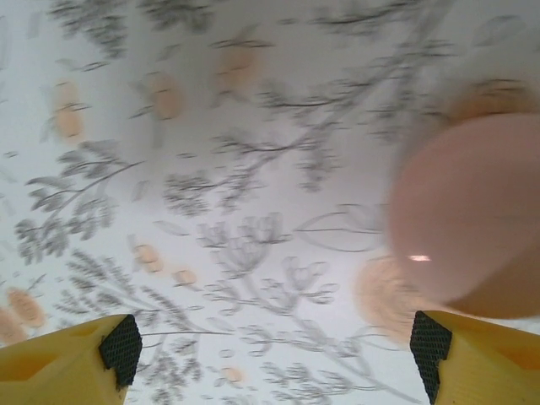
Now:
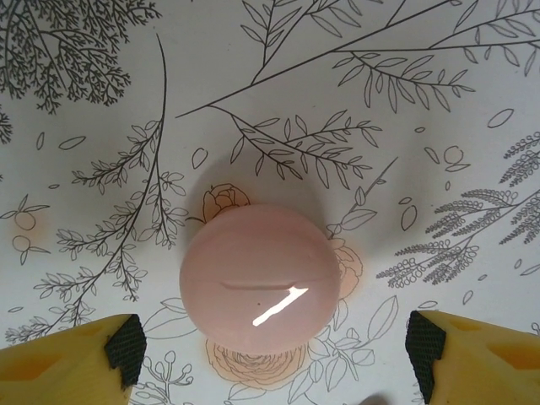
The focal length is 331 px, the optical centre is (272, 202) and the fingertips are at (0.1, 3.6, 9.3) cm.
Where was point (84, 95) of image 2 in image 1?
out of view
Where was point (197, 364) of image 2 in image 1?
[345, 288]
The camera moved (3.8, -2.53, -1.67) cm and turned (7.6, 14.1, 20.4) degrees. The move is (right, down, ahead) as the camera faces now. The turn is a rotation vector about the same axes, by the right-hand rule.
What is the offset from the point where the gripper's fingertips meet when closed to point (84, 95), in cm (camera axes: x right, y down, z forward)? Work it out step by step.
Match in image 1: out of view, so can't triangulate
Depth ~ 9.6 cm
Right of the camera = (x - centre x) * depth / focal length = (84 - 272) * 9.6 / 331 = -5.5 cm
Down from the camera = (y - centre y) * depth / focal length = (95 - 202) * 9.6 / 331 = -3.1 cm
Offset = (right, down, depth) - fingertips = (-5.5, -3.1, 9.6) - (0.1, 3.6, 9.3) = (-5.6, -6.7, 0.3) cm
Would closing now pinch that exact spot? no
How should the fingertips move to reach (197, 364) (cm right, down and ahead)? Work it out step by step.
Match in image 1: (345, 288)
Lens distortion: small
Corrected for the turn = (345, 288) rotated by (-7.6, -14.1, -20.4) degrees = (298, 315)
Shift in x = 298 - 197 = 101 px
Pixels from centre = 298 - 272 = 26 px
Depth = (focal length * move right - pixels from centre * move ahead) / shift = (331 * 3.8 - 26 * (-1.67)) / 101 = (1257.8 - (-43.42)) / 101 = 1301.22 / 101 = 12.9 cm
Right of the camera = (x - centre x) * depth / focal length = (197 - 272) * 12.9 / 331 = -2.9 cm
Down from the camera = (y - centre y) * depth / focal length = (364 - 202) * 12.9 / 331 = 6.3 cm
Offset = (right, down, depth) - fingertips = (-2.9, 6.3, 12.9) - (0.1, 3.6, 9.3) = (-3.0, 2.7, 3.6) cm
Would closing now pinch that exact spot? no
